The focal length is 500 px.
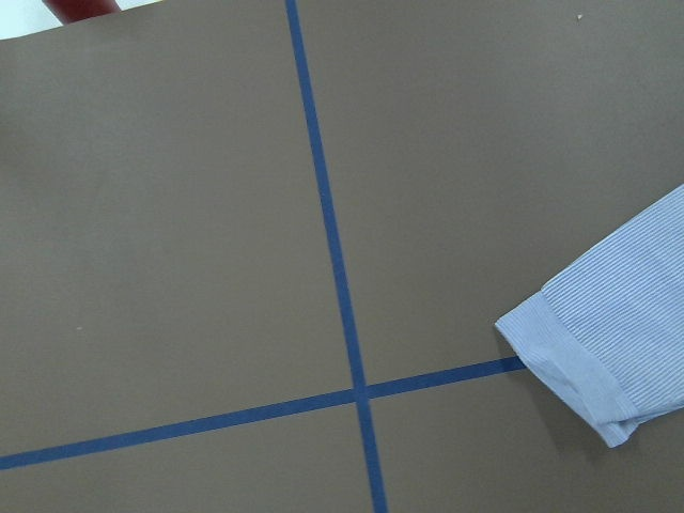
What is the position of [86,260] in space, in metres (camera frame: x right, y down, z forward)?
(-0.218, 0.001, 0.422)

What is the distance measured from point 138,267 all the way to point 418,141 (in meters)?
0.259

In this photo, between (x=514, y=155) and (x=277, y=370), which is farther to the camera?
(x=514, y=155)

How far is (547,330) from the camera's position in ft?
1.212

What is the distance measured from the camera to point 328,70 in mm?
446

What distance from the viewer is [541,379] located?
1.169 ft

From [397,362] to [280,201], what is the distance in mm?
164

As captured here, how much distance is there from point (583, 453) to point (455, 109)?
0.287m

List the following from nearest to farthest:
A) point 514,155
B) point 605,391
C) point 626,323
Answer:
point 605,391 → point 626,323 → point 514,155

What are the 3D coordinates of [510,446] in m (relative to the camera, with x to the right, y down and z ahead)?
(0.121, 0.135, 0.359)

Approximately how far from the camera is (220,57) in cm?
45.9

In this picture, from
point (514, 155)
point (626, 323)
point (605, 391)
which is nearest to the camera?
point (605, 391)

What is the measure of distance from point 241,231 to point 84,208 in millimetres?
143

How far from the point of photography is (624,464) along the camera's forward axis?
350mm

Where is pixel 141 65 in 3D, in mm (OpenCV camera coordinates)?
(-188, -181, 465)

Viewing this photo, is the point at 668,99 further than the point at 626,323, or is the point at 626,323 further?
the point at 668,99

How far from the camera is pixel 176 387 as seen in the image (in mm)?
390

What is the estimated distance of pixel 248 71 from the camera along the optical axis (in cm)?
45.3

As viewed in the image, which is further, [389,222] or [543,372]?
[389,222]

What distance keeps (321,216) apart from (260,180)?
0.207 ft

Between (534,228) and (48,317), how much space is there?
404mm

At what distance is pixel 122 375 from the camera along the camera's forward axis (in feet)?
1.299

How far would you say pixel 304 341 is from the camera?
390 millimetres
